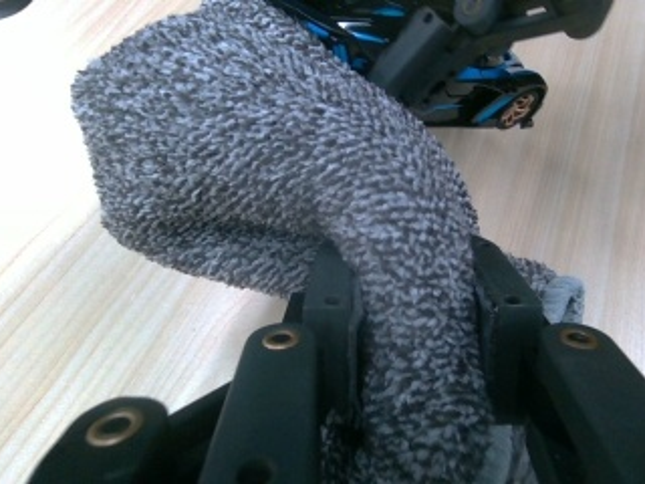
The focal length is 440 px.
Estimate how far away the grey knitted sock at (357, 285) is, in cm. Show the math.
Actual span ≈ 10.5 cm
Opposite edges: (139, 31), (506, 458)
Span in pixels = √((506 - 139)² + (458 - 31)²) = 563 px
Depth = focal length · actual span / span in pixels = 440 · 10.5 / 563 = 8.2 cm
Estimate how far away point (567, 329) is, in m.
0.073
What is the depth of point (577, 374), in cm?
6.2
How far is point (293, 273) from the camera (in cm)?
10.7
